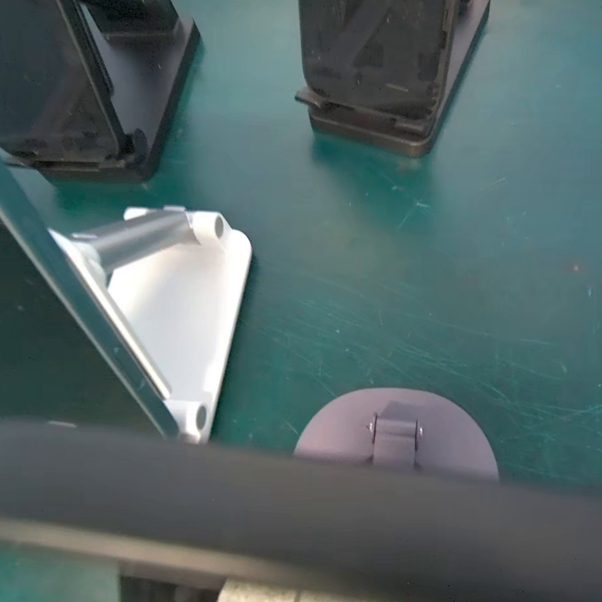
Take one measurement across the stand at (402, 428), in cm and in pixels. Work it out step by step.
Real size ≈ 7.2 cm
Edge pixels: (311, 418), (486, 438)
Apparent size = sqrt((486 - 311)^2 + (438 - 418)^2) = 176 px
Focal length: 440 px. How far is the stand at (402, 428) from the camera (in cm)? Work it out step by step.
Depth = focal length * real size / apparent size = 440 * 7.2 / 176 = 18.0 cm
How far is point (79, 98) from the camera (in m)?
0.20
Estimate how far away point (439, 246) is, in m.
0.21
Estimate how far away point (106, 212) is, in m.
0.24
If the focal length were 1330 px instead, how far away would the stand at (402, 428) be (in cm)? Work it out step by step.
Depth = focal length * real size / apparent size = 1330 * 7.2 / 176 = 54.4 cm
